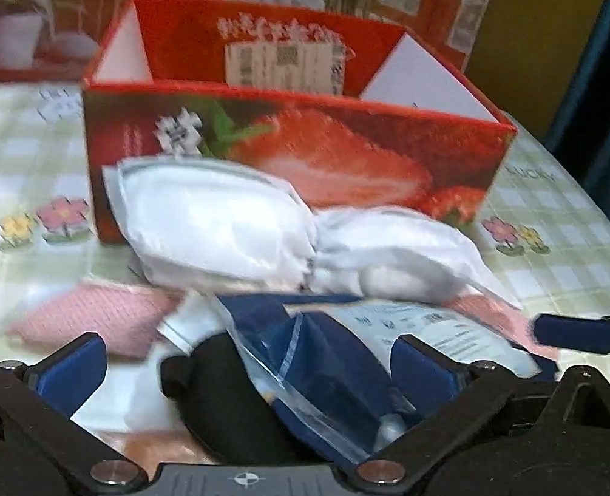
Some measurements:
(1) Check whether the point at column 552, row 414 lies at a greater depth than the point at column 155, row 310.
[A] Yes [B] No
Solution: B
(2) I'm trying to figure out if the point at column 29, row 13 or the point at column 114, row 243 is closer to the camera. Which?
[A] the point at column 114, row 243 [B] the point at column 29, row 13
Solution: A
(3) I need to know which is nearer the camera, the point at column 240, row 182 or the point at column 556, row 331.
[A] the point at column 240, row 182 [B] the point at column 556, row 331
Solution: B
